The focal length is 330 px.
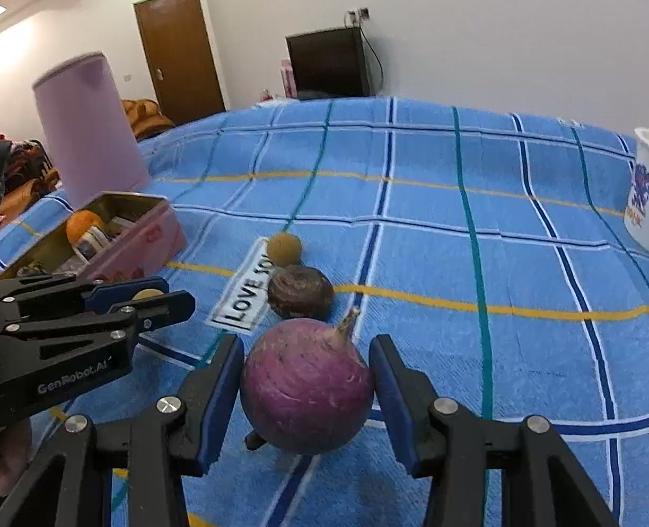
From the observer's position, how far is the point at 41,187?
7.941 feet

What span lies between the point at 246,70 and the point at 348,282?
3.602 m

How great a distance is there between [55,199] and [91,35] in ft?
13.815

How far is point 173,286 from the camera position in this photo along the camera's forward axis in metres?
0.237

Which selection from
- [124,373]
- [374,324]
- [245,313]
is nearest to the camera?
[124,373]

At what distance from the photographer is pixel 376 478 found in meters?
0.116

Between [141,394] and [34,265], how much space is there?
21.5 cm

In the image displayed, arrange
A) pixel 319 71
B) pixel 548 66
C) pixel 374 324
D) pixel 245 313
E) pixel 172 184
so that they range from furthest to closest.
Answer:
pixel 319 71, pixel 548 66, pixel 172 184, pixel 245 313, pixel 374 324

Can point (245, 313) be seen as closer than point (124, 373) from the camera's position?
No

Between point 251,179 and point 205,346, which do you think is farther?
point 251,179

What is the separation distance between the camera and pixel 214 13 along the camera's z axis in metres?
2.996

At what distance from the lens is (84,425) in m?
0.058

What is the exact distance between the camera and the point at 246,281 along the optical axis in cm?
23.1

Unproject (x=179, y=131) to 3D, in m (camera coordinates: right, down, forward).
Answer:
(-0.233, -0.215, 0.461)

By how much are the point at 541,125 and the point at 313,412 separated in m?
0.385

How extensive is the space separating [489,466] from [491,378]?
0.091 meters

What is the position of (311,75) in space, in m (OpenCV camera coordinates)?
(-0.071, -1.264, 1.931)

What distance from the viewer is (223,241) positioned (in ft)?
0.905

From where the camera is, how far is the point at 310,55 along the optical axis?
181.5 centimetres

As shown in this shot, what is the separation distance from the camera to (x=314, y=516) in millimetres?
104

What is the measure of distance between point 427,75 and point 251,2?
2.120 metres

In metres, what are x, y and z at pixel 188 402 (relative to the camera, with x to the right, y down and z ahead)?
(-0.036, 0.038, 0.076)

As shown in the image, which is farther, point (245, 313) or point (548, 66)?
point (548, 66)
